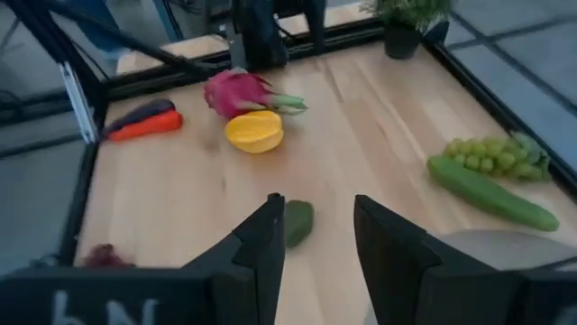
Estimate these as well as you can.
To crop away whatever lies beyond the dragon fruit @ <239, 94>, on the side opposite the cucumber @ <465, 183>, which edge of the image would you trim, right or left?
left
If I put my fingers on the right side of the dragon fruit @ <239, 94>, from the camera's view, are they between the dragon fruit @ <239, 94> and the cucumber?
yes
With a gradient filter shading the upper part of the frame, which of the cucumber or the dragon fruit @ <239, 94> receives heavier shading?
the dragon fruit
